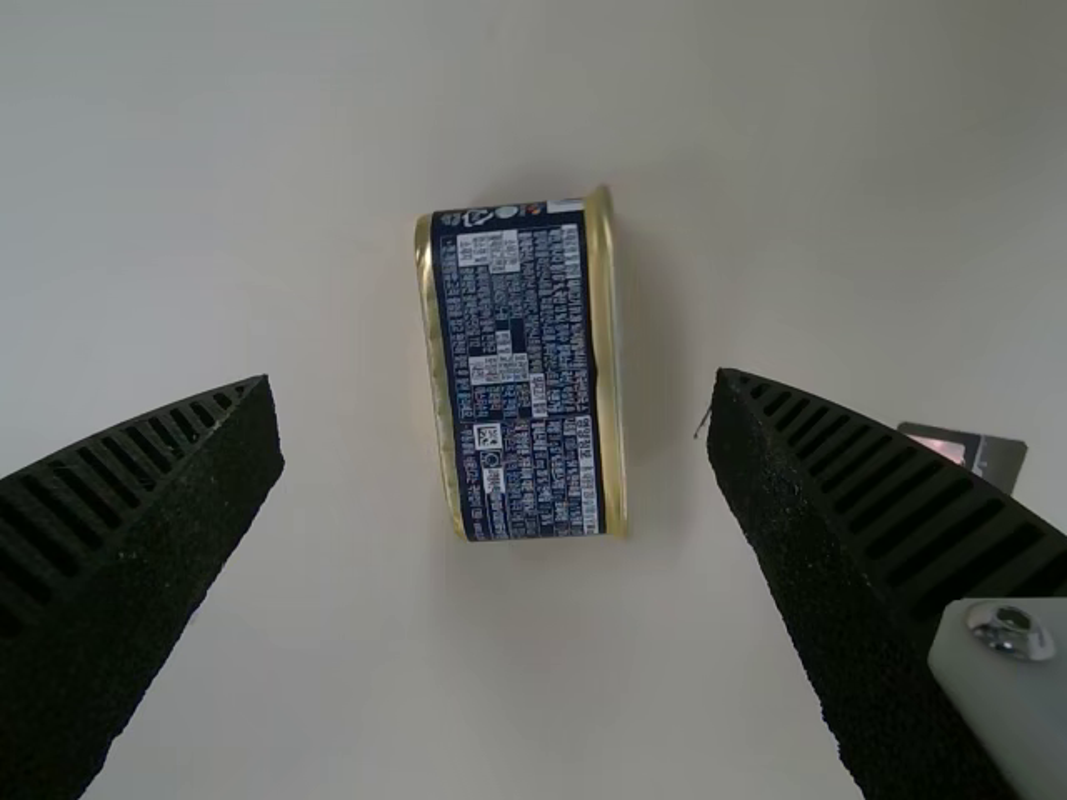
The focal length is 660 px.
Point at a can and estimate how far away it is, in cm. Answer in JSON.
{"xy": [517, 279], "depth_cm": 16.5}
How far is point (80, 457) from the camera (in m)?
0.090
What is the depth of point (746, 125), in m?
0.210
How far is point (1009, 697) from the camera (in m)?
0.056
